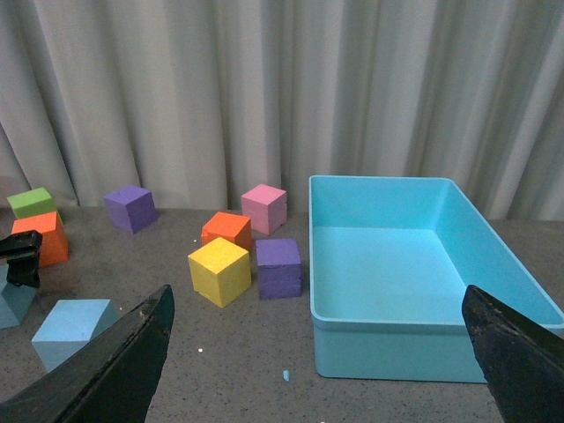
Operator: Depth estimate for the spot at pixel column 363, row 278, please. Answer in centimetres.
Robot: Around 52.4 centimetres.
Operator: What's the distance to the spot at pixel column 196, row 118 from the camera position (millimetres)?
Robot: Around 620 millimetres.
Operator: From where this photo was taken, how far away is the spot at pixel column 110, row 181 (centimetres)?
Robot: Around 67.5 centimetres.
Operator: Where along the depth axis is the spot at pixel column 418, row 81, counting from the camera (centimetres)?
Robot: Around 58.9 centimetres.
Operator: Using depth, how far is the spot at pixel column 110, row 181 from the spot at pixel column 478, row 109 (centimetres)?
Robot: Around 68.7 centimetres.
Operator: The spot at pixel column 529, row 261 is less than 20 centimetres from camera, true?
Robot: No.
